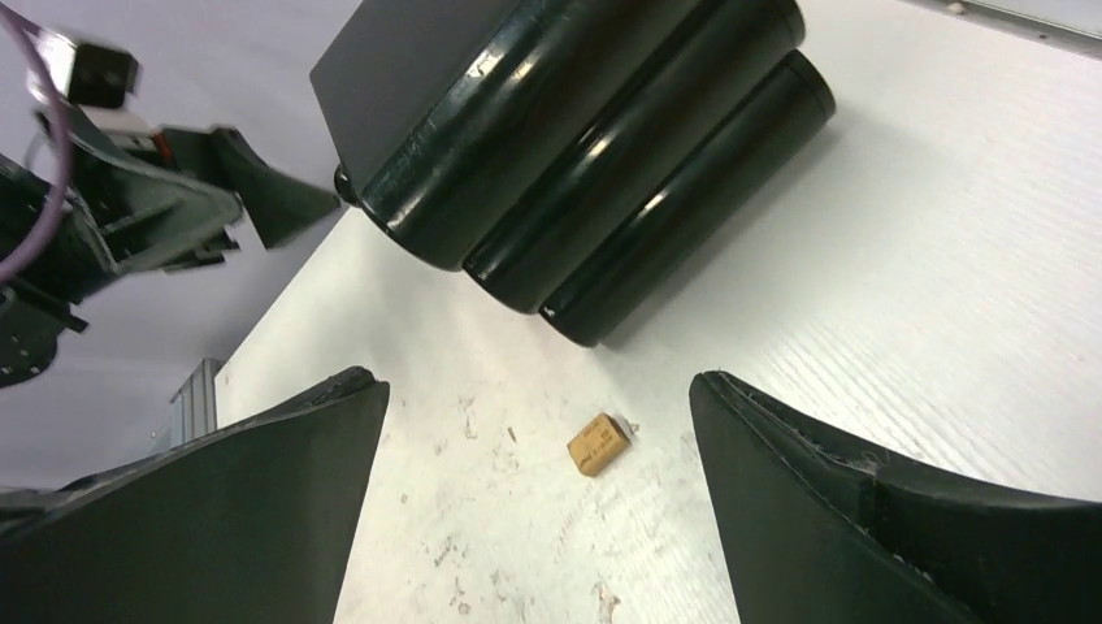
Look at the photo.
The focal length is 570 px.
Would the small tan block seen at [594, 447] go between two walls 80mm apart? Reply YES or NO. YES
